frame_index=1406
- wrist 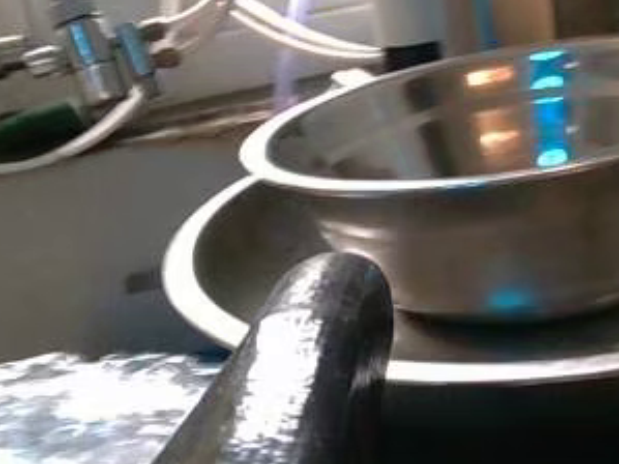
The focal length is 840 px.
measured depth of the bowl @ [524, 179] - 15.2cm
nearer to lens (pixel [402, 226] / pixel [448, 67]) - pixel [402, 226]
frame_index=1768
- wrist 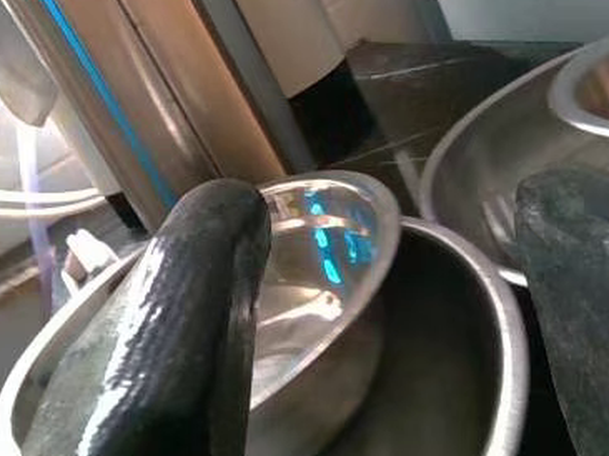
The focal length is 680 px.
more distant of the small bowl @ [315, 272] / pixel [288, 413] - the small bowl @ [315, 272]
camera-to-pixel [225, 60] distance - 33.9cm
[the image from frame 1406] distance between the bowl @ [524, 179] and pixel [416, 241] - 3.4cm
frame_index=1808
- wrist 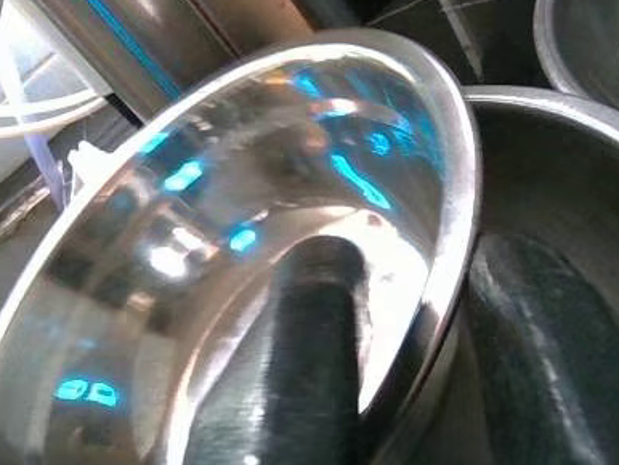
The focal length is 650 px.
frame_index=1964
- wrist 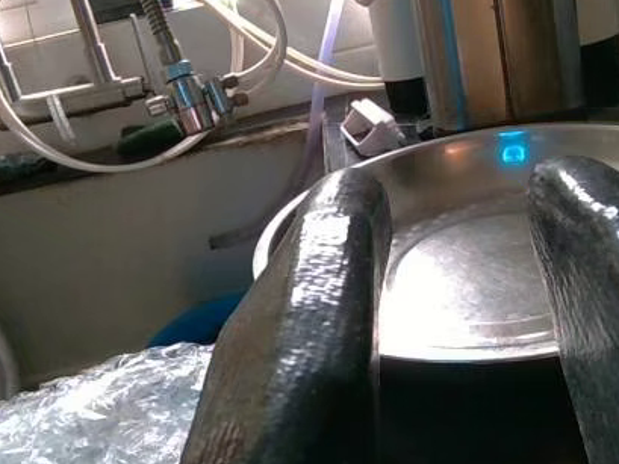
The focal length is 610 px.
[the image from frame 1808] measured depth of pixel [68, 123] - 40.1cm
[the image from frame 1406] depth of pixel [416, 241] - 17.9cm
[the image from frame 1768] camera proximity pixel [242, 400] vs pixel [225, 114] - pixel [242, 400]
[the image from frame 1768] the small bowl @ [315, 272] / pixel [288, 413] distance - 6.3cm
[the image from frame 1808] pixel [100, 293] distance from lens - 18.2cm
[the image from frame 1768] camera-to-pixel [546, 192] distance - 9.0cm
